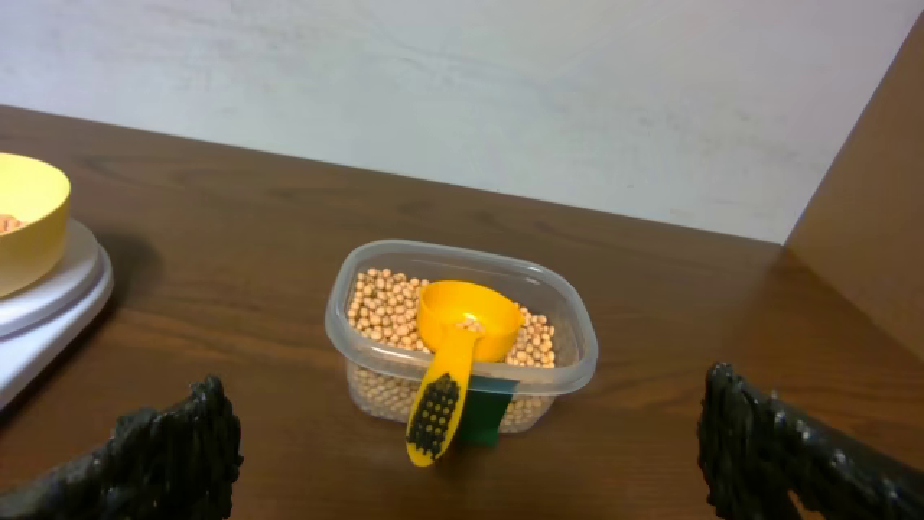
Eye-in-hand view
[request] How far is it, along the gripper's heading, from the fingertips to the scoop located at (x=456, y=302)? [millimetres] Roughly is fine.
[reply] About 199 millimetres, forward only.
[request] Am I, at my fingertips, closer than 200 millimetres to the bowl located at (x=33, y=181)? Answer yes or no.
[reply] No
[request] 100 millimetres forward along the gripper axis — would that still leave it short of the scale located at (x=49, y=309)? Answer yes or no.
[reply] Yes
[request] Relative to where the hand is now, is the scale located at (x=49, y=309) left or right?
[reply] That's left.
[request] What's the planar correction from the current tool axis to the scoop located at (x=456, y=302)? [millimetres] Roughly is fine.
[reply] Move 2 millimetres to the left and 85 millimetres down.
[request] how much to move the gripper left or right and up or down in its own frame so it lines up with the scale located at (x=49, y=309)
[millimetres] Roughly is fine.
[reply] Aligning the claw with the scale located at (x=49, y=309) in the gripper's frame takes 235 millimetres to the left and 67 millimetres down.
